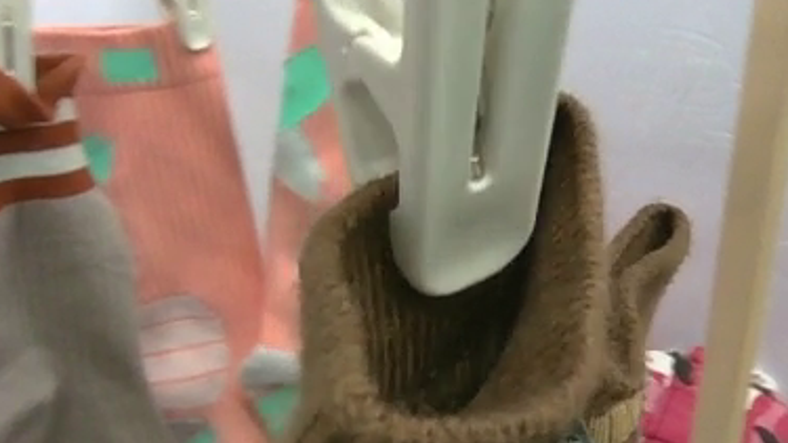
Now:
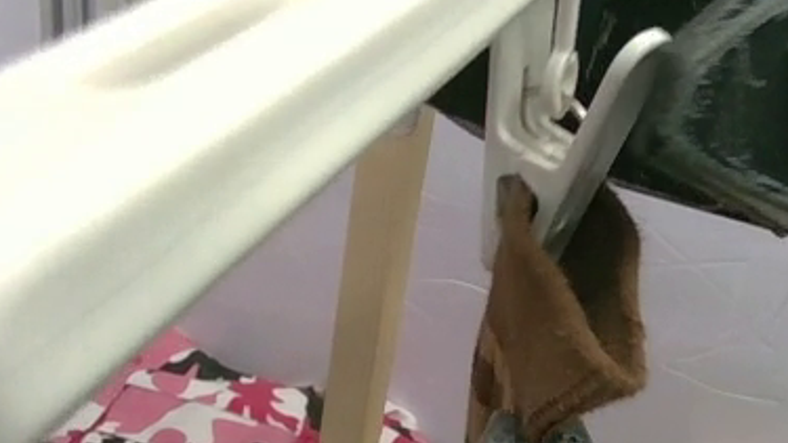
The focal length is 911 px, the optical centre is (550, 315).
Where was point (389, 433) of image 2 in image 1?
[753, 391]
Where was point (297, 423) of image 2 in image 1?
[665, 378]
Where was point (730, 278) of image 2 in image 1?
out of view
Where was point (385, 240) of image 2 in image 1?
[775, 106]
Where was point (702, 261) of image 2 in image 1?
out of view
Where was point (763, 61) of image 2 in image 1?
out of view
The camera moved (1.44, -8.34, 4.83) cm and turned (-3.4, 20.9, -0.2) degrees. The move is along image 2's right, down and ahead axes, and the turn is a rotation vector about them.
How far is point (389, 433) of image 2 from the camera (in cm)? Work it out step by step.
Same point in image 1: (753, 391)
Lens distortion: small
Without the rotation = (753, 391) rotated by (3.4, -20.9, 0.2) degrees = (416, 336)
Parallax in y = 336 - 433 = -97 px
Pixels from centre = 336 - 315 = 21 px
Depth = (focal length * move down - pixels from centre * move ahead) / parallax = (911 * (-8.34) - 21 * 4.83) / (-97) = (-7597.74 - 101.43) / (-97) = -7699.17 / (-97) = 79.4 cm
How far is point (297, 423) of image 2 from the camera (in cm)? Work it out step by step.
Same point in image 1: (665, 378)
Lens distortion: small
Without the rotation = (665, 378) rotated by (3.4, -20.9, 0.2) degrees = (328, 324)
Parallax in y = 324 - 423 = -99 px
Pixels from centre = 324 - 315 = 9 px
Depth = (focal length * move down - pixels from centre * move ahead) / parallax = (911 * (-8.34) - 9 * 4.83) / (-99) = (-7597.74 - 43.47) / (-99) = -7641.21 / (-99) = 77.2 cm
